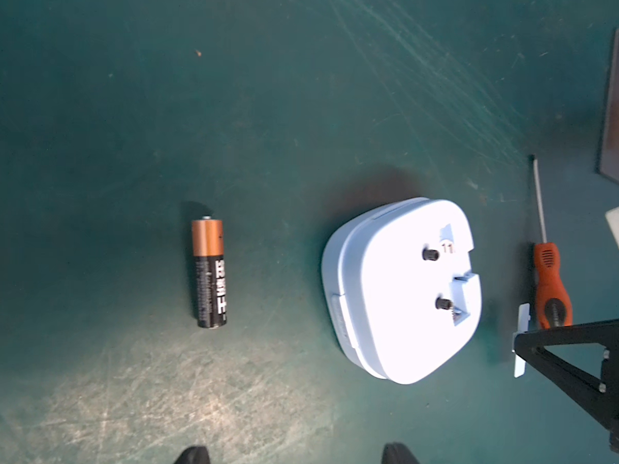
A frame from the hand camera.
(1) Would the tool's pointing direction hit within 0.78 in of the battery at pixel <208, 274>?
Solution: no
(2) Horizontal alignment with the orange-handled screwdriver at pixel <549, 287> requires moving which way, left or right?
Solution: right
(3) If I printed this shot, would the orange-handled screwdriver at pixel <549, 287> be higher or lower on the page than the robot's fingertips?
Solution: higher
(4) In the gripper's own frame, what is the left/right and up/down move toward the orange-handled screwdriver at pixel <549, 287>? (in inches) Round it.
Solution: 8 right; 3 down
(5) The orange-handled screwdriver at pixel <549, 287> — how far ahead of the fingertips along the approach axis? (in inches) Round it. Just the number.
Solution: 7
